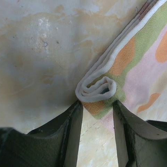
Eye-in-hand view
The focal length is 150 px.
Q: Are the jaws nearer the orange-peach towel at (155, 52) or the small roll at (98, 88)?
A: The small roll is closer.
